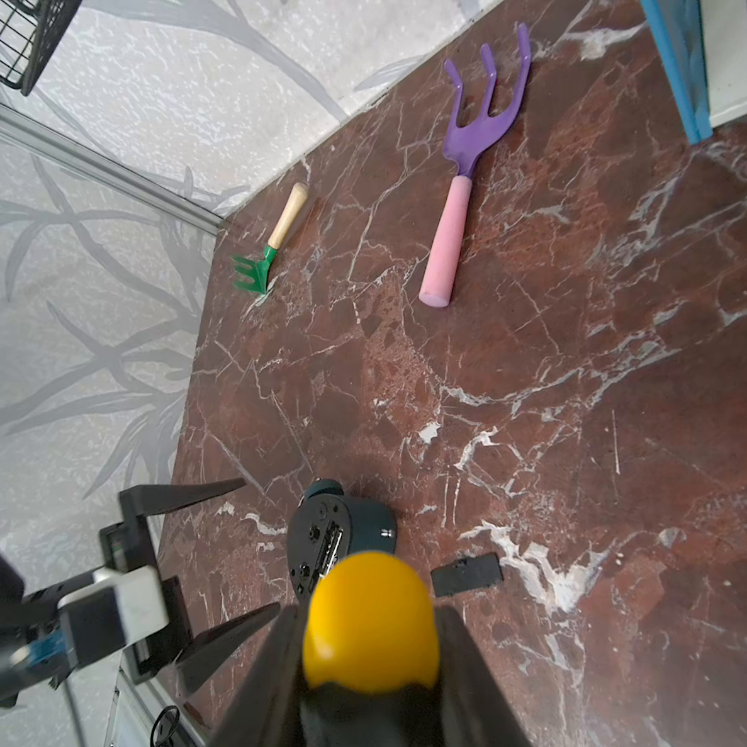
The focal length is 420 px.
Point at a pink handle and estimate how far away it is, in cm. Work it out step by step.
Pixel: (448, 240)
Opposite edges: (432, 305), (463, 176)
Size in the image = sqrt((463 - 432)^2 + (305 - 176)^2) = 133 px
Real size: about 10.5 cm
Depth = focal length * real size / size in the image = 420 * 10.5 / 133 = 33.2 cm
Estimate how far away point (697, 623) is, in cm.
20.6
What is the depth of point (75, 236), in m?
0.711
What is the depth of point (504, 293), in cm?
32.1
